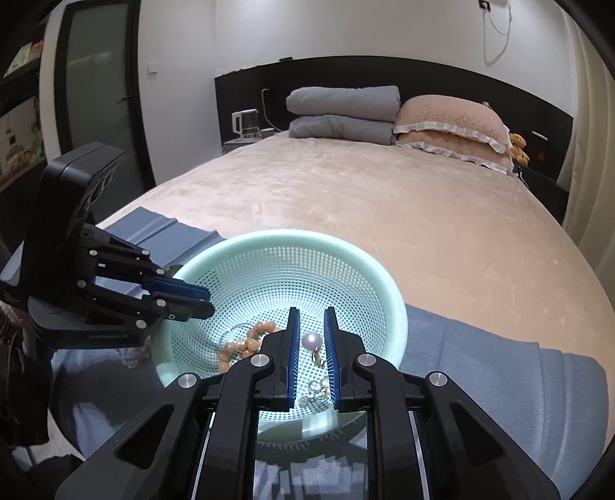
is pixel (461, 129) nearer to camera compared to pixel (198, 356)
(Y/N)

N

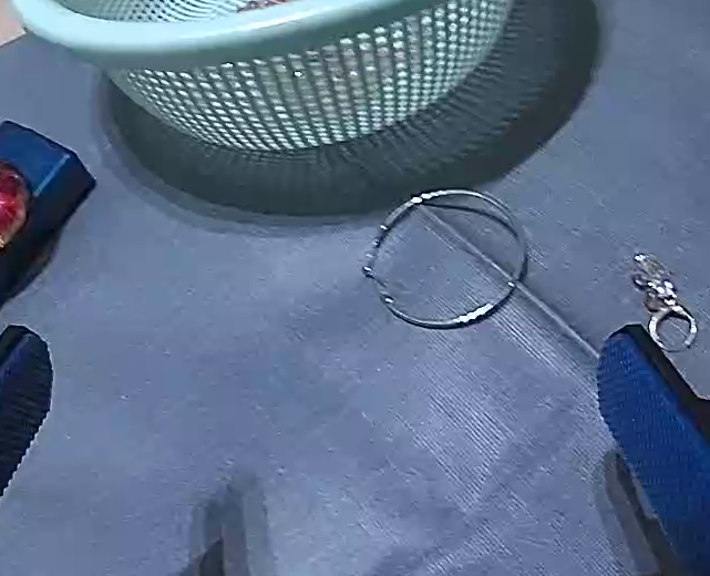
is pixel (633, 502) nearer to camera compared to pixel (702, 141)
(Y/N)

Y

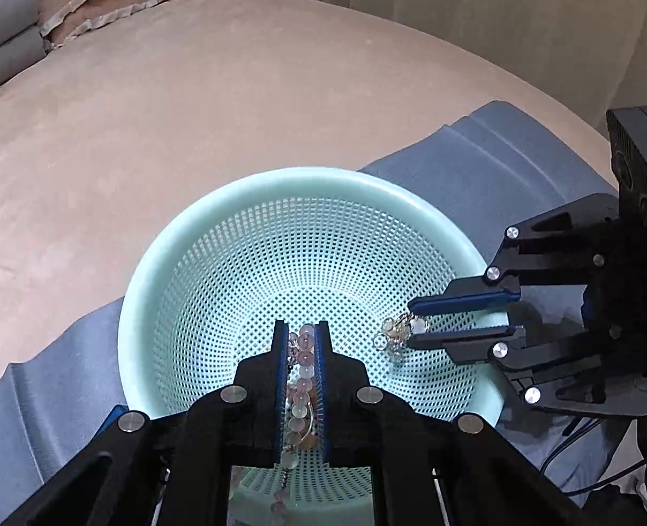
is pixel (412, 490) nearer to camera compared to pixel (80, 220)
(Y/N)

Y

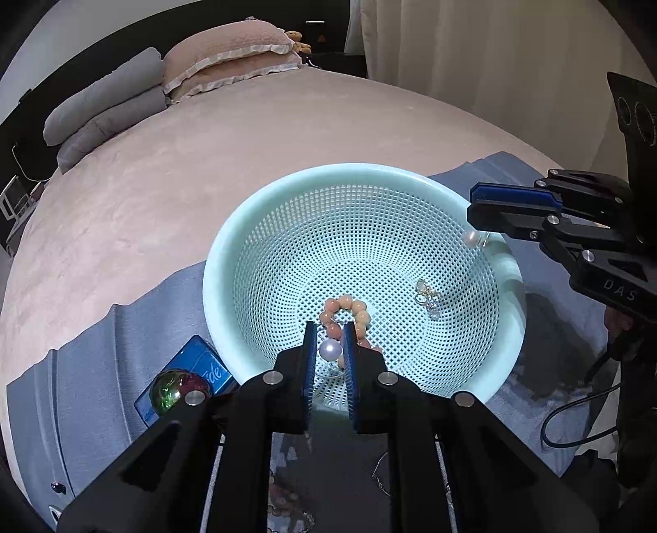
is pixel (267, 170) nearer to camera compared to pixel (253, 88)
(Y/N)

Y

